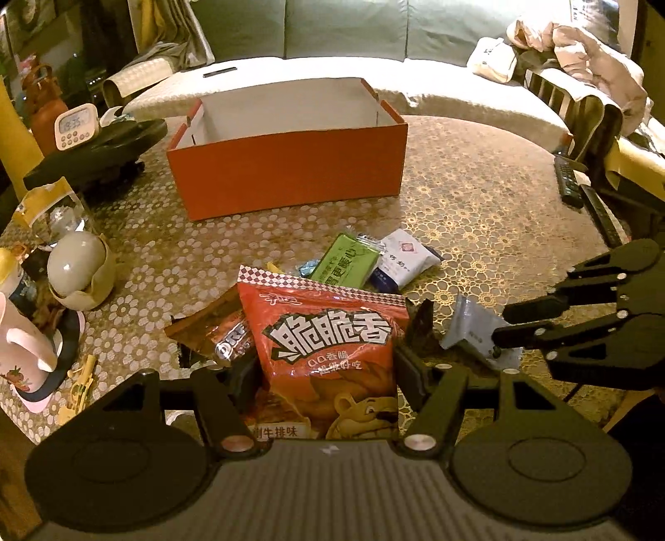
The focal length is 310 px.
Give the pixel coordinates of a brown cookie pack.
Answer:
(220, 333)

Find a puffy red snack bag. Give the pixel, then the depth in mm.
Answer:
(328, 333), 140 mm

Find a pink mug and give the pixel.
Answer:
[21, 346]

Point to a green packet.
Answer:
(345, 260)

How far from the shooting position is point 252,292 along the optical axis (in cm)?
15.2

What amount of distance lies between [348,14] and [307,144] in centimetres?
147.3

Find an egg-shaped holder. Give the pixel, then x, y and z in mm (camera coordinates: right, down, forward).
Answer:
[77,266], at (-272, -11, 256)

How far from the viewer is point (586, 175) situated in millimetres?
849

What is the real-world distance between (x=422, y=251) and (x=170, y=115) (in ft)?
4.280

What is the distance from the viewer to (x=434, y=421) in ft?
0.222

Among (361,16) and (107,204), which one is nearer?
(107,204)

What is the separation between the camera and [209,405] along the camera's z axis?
0.245ft

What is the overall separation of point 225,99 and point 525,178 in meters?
0.535

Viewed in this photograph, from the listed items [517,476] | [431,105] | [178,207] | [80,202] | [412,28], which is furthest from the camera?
[412,28]

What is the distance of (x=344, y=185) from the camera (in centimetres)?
37.9

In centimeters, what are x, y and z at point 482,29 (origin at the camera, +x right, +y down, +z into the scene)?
(78.4, -126.5, 106.3)

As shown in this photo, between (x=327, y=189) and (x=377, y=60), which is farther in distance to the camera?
(x=377, y=60)

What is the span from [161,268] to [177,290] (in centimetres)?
4.8

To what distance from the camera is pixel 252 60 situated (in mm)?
1323

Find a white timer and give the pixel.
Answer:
[75, 125]

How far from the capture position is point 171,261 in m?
0.345

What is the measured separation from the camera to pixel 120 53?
1.277 m

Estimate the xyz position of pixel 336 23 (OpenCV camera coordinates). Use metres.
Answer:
(0.037, -1.309, 1.212)
